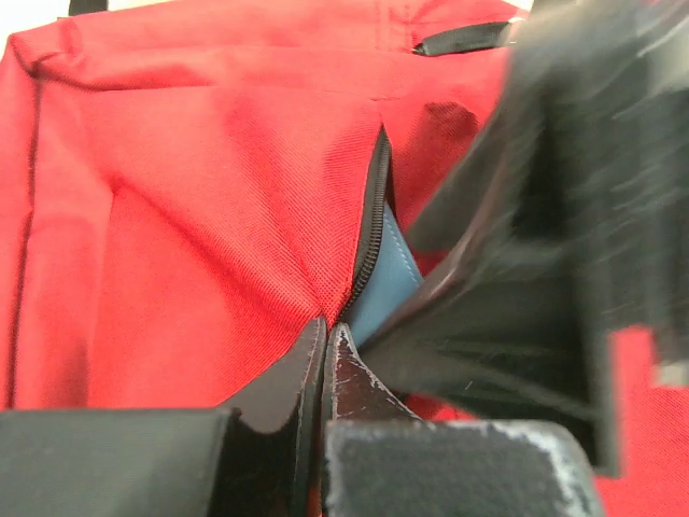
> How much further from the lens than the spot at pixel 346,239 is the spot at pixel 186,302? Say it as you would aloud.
Forty-eight millimetres
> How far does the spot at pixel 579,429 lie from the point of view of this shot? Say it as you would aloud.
Ninety-three millimetres
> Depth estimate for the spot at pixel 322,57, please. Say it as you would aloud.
Two hundred twenty-seven millimetres
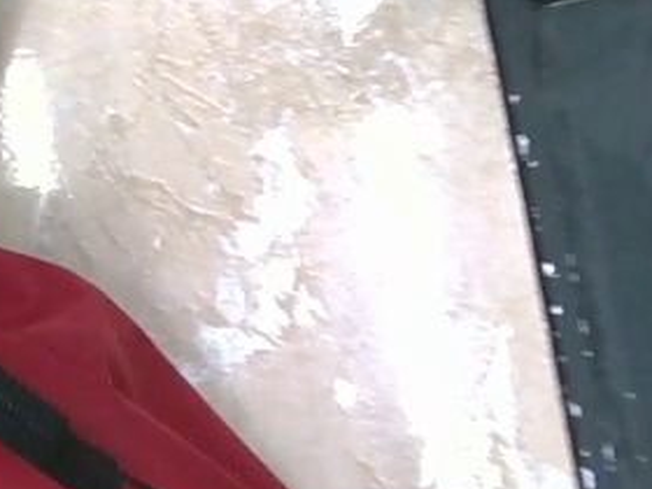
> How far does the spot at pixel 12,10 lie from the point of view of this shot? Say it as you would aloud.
Three hundred fifteen millimetres
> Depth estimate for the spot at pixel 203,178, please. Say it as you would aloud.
Three hundred fourteen millimetres
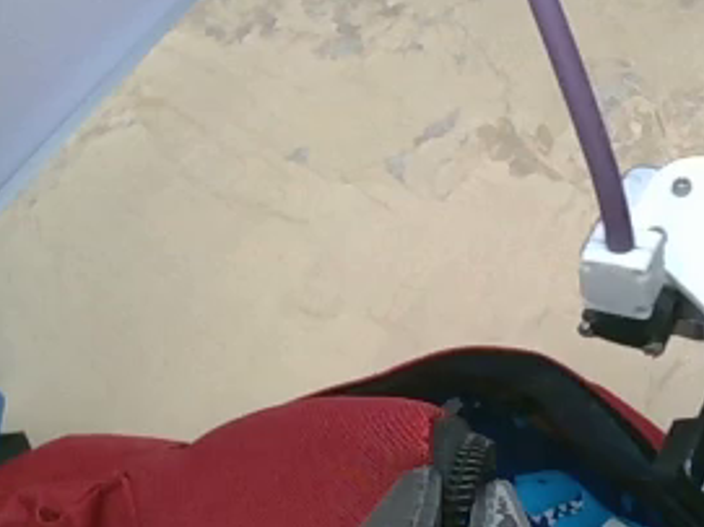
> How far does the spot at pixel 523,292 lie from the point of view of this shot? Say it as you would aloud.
Five hundred seventy-four millimetres
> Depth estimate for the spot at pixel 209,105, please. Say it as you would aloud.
Seven hundred fifty-three millimetres
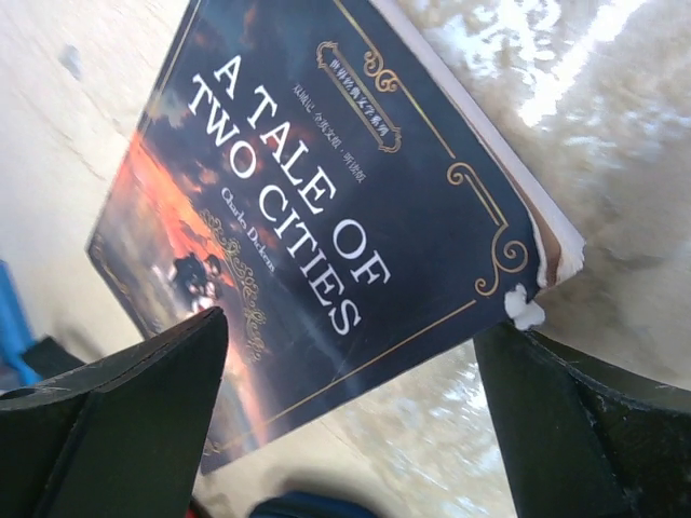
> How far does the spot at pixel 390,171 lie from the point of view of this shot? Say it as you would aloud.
One hundred twenty-six millimetres
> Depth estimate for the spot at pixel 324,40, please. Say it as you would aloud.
One hundred twenty-nine millimetres
